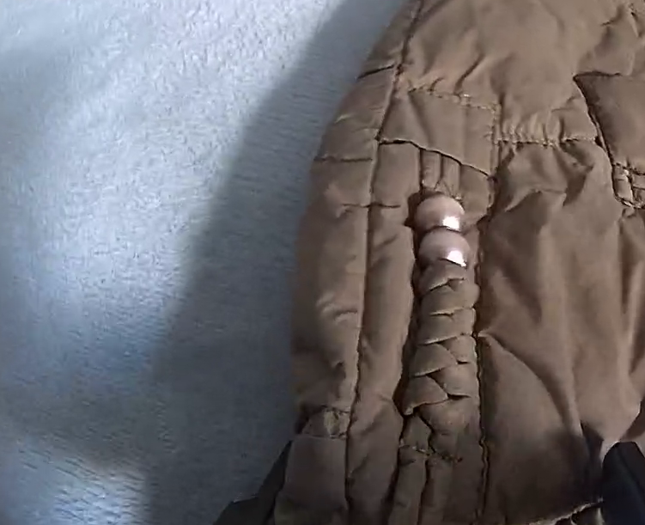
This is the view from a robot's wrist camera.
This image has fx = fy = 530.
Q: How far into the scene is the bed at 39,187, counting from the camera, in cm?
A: ~15.0 cm
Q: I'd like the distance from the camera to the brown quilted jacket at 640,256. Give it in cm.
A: ~11.8 cm
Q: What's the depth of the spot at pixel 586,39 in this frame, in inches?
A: ~6.2 in
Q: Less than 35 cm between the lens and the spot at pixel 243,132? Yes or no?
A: yes
